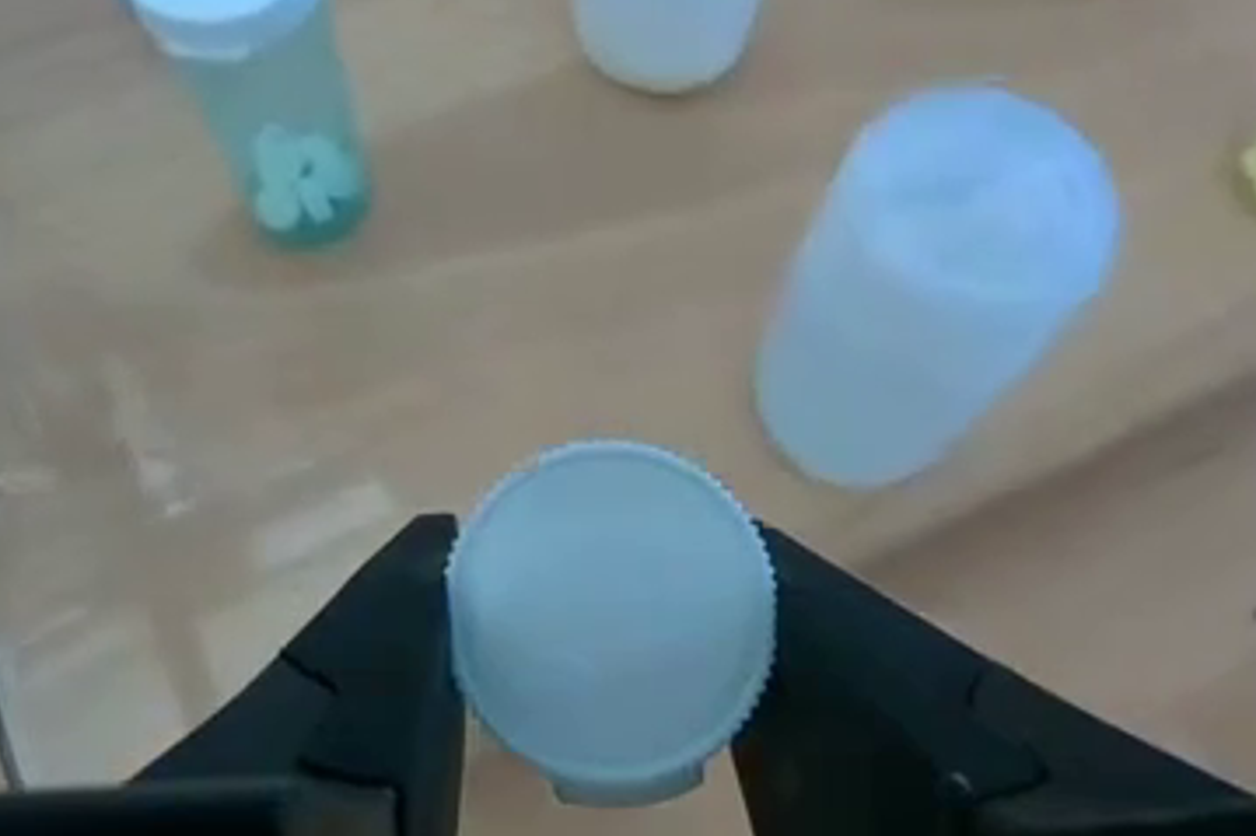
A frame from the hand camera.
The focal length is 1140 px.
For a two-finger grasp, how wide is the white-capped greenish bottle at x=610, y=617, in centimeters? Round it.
Around 3 centimeters across.
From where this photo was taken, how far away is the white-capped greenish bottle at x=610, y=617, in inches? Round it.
The white-capped greenish bottle at x=610, y=617 sits about 3 inches away.
